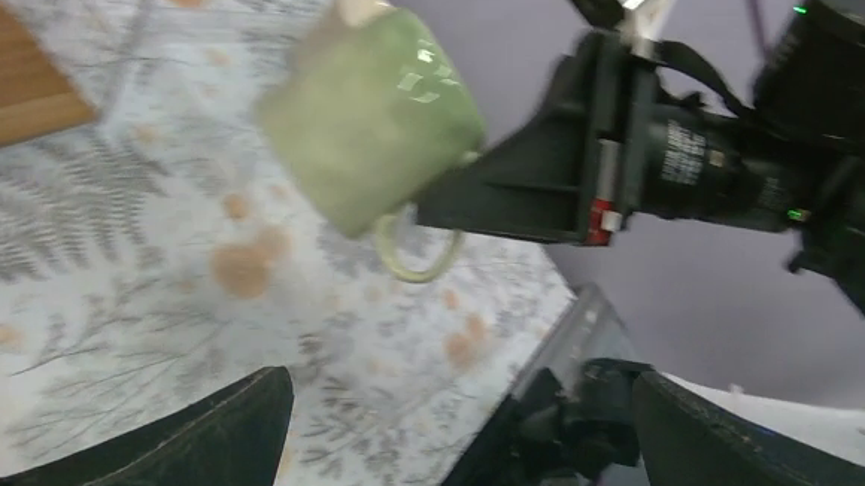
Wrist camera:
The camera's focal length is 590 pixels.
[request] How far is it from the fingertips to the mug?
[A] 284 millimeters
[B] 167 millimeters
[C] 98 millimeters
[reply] B
